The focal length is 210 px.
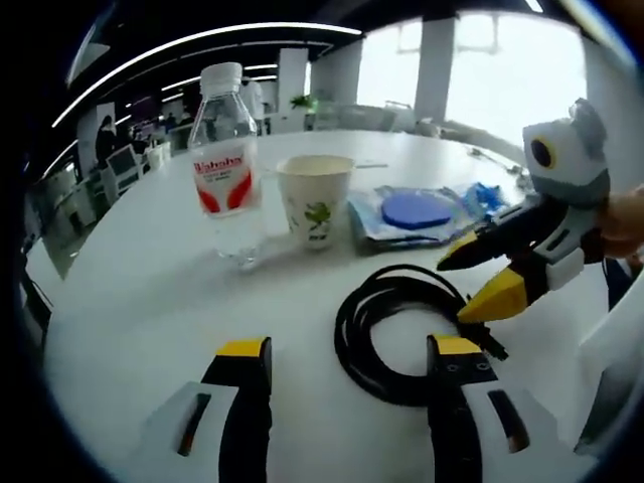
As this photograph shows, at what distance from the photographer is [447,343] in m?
0.090

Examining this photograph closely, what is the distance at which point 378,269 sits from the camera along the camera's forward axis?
0.196 metres

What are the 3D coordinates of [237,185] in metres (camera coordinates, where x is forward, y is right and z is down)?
(0.136, -0.075, -0.045)

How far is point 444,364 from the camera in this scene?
7.6 centimetres

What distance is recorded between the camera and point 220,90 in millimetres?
98

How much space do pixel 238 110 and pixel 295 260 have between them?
14.1 cm

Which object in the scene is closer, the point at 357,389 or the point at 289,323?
the point at 357,389

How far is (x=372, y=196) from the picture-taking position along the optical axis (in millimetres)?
288

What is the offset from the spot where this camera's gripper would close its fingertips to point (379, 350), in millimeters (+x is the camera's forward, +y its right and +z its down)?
(8, 28, 19)

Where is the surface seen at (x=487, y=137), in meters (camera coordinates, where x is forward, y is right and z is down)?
(1.718, 1.591, -1.219)

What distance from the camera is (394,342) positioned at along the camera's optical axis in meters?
0.137

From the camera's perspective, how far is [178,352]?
110 millimetres

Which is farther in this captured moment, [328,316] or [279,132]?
[279,132]

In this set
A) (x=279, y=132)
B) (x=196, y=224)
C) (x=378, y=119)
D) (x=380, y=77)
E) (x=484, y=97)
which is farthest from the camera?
(x=380, y=77)

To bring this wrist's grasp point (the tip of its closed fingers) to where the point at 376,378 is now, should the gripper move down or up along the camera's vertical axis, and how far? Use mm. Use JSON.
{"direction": "down", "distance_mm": 27}

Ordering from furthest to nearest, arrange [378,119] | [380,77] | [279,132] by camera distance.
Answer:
[380,77] > [279,132] > [378,119]

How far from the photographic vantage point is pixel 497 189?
34.2 cm

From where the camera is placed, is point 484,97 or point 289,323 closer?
point 289,323

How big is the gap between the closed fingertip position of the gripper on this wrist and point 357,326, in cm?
1.8

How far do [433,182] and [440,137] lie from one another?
6.312 ft

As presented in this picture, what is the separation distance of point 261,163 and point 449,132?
7.178 ft

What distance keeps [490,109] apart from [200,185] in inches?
106.06

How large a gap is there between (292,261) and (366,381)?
5.01 inches

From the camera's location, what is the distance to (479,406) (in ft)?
0.152

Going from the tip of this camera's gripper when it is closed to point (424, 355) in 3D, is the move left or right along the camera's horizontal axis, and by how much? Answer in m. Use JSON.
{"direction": "right", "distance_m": 0.059}

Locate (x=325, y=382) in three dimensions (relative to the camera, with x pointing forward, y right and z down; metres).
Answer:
(0.113, -0.011, 0.083)

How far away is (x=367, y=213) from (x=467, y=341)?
0.188 m
